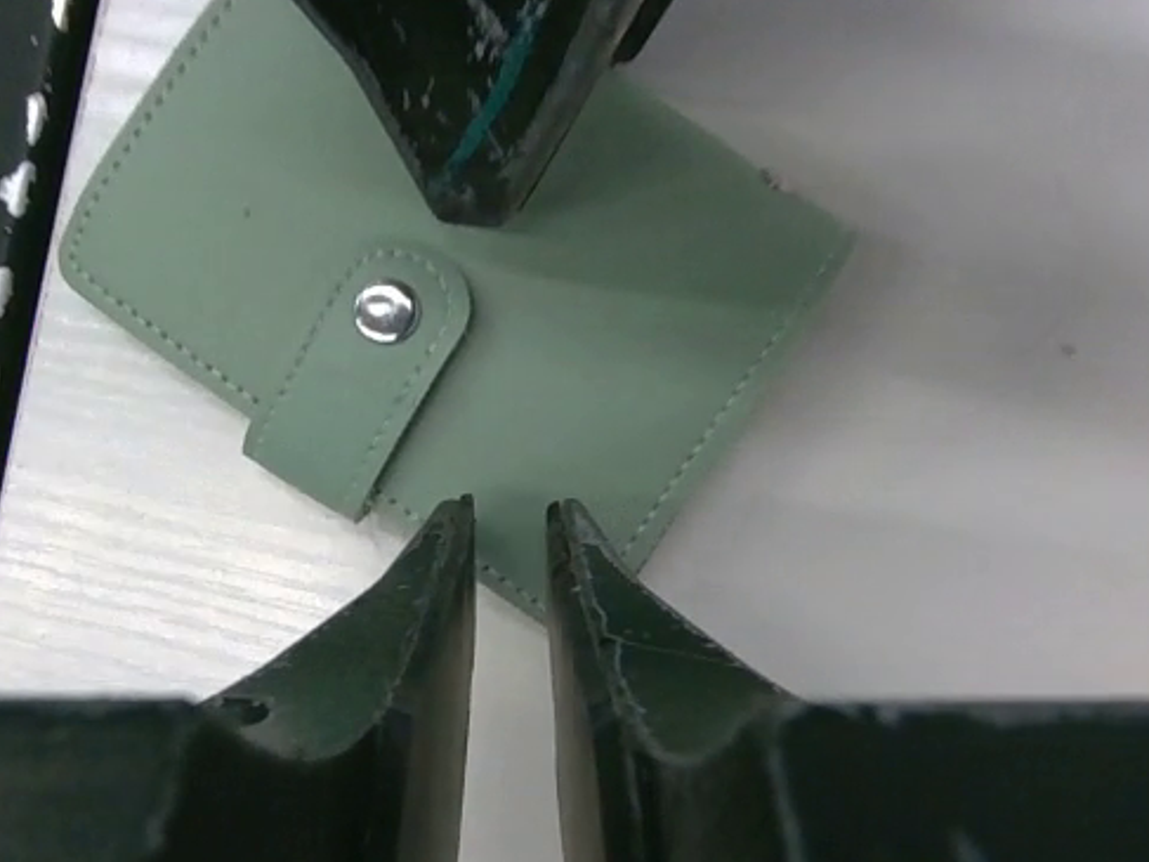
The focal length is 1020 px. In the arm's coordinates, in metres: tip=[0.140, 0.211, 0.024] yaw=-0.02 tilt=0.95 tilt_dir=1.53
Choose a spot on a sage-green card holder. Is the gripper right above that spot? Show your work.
Sage-green card holder: pixel (548, 362)
Spot straight below the gripper: (507, 515)
Offset right in the image ≈ 0.007 m
Offset up in the image ≈ 0.023 m
Image right, in the arm's axes = (cos(yaw), sin(yaw)) = (cos(-0.02), sin(-0.02)) = (1.000, -0.020)
Image up, in the arm's axes = (-sin(yaw), cos(yaw)) = (0.020, 1.000)
Move = offset right · image right + offset up · image up = 0.007 · (1.000, -0.020) + 0.023 · (0.020, 1.000) = (0.007, 0.023) m
Target = tip + move = (0.140, 0.211) + (0.007, 0.023) = (0.147, 0.234) m
Distance to move = √(0.007² + 0.023²) = 0.024 m
Lined up (within 0.02 m)? 0.024 ≥ 0.02, so no
